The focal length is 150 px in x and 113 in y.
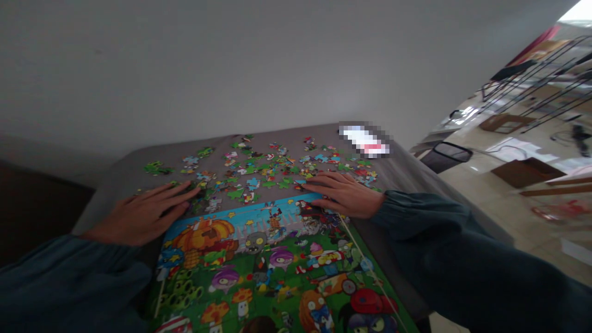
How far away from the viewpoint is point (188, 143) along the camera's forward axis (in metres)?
0.39

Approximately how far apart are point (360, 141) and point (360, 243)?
355 millimetres

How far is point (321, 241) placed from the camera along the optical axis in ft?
0.78

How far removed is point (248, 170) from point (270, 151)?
9.0 cm

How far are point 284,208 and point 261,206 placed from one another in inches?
1.74

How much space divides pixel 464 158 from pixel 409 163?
105.6 cm

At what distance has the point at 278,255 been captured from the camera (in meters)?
0.22

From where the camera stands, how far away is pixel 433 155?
1086 mm

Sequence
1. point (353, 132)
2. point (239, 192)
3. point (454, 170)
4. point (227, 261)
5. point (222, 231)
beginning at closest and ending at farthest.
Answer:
point (227, 261)
point (222, 231)
point (239, 192)
point (353, 132)
point (454, 170)

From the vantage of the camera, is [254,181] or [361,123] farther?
[361,123]

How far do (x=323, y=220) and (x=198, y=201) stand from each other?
23.9cm

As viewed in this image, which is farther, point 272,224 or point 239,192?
point 239,192

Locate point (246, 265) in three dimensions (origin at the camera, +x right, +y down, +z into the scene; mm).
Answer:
(-76, 187, 211)

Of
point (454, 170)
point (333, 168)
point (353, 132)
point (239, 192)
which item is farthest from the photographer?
point (454, 170)

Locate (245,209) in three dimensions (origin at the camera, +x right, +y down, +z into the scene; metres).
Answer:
(-0.101, 0.103, 0.273)

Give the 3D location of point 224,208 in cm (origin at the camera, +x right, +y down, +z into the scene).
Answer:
(-14.0, 10.2, 27.5)

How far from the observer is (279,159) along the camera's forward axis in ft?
1.20

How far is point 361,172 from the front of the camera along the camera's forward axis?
0.35 m

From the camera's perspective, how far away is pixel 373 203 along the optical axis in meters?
0.23

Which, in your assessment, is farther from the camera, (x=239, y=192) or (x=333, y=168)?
(x=333, y=168)

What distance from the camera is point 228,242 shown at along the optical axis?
0.23 metres

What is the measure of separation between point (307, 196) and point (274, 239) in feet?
0.36

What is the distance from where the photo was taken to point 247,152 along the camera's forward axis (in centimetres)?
37.4
